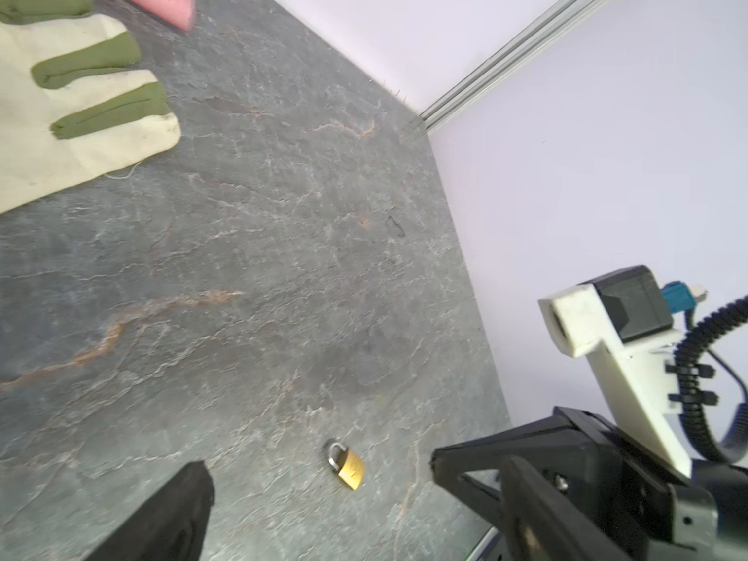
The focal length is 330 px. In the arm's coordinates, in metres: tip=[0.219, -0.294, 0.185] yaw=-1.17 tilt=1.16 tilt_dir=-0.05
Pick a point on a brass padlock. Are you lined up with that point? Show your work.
Brass padlock: pixel (350, 471)
Spot straight below the gripper: (141, 488)
Gap right in the image ≈ 0.164 m
Gap up in the image ≈ 0.011 m
Image right, in the arm's axes = (cos(yaw), sin(yaw)) = (cos(-1.17), sin(-1.17)) = (0.390, -0.921)
Image up, in the arm's axes = (-sin(yaw), cos(yaw)) = (0.921, 0.390)
Move = gap right · image right + gap up · image up = 0.164 · (0.390, -0.921) + 0.011 · (0.921, 0.390) = (0.074, -0.147) m
Goal = tip + move = (0.219, -0.294) + (0.074, -0.147) = (0.293, -0.441) m
Distance to move = √(0.074² + (-0.147)²) = 0.165 m
Lined up (within 0.02 m)? 0.165 ≥ 0.02, so no
